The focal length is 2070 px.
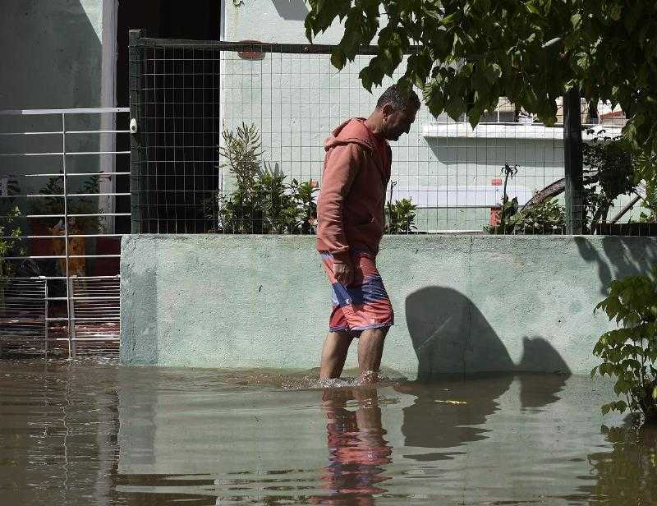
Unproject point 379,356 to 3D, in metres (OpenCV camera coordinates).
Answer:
(0.33, 0.69, 13.66)

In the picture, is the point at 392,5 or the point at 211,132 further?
the point at 211,132

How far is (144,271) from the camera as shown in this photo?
52.4 ft

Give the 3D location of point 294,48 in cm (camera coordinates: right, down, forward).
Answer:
(-27, -161, 1622)

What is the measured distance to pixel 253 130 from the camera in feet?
57.1

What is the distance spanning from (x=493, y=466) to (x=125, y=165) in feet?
48.8

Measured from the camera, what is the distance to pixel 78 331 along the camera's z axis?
17297 millimetres

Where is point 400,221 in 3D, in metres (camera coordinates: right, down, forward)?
(0.57, -0.25, 16.34)

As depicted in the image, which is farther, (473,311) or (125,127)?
(125,127)

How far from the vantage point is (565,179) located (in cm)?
1578

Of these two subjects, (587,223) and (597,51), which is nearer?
(597,51)

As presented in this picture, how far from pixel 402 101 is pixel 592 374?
3.08m

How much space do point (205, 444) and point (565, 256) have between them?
18.1ft

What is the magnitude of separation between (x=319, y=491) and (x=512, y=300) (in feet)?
22.7

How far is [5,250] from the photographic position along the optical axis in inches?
660

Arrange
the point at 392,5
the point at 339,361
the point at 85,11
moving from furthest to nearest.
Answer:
the point at 85,11 > the point at 339,361 > the point at 392,5

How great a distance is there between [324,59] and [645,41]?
7.02m

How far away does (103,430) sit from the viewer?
11148 mm

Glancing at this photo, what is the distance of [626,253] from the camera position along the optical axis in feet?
49.8

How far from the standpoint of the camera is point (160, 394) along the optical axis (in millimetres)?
13523

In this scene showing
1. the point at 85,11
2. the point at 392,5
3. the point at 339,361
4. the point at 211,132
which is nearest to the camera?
the point at 392,5

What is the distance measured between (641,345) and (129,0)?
15.2 metres

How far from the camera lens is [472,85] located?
1037 cm
